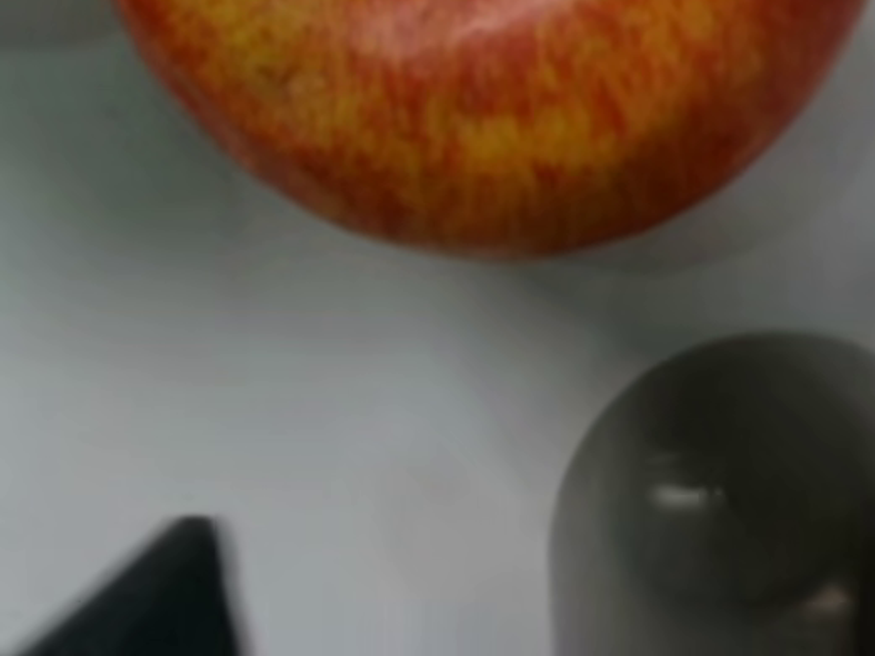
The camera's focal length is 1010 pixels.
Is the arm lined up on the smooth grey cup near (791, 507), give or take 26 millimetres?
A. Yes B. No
B. No
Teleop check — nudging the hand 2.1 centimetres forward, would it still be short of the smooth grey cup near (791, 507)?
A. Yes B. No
A. Yes
